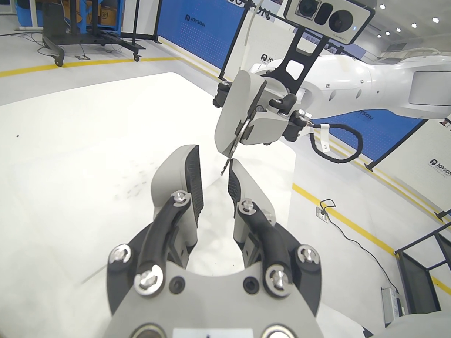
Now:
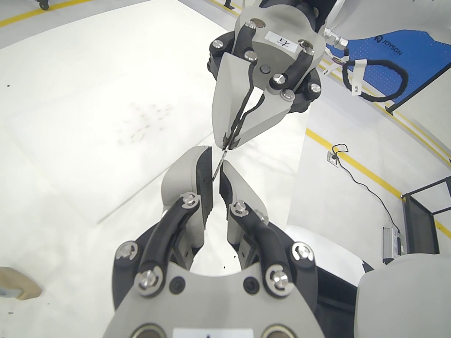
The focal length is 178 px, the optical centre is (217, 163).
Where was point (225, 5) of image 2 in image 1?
[219, 77]
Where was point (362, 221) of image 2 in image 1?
[359, 282]
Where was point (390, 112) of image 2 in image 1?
[370, 169]
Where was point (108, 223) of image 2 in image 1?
[92, 282]
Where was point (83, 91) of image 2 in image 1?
[89, 147]
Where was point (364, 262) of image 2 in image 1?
[364, 329]
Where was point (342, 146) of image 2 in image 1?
[329, 202]
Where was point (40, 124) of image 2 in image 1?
[43, 175]
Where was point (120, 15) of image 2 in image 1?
[131, 84]
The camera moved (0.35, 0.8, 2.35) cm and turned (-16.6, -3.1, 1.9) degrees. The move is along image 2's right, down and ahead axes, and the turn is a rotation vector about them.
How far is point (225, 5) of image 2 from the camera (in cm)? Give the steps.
Match in image 1: (219, 77)
Lens distortion: too large to triangulate
Depth by eye ~ 265.8 cm
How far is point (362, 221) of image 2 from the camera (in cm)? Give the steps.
Match in image 1: (359, 282)
Lens distortion: too large to triangulate
Depth by eye ~ 134.2 cm
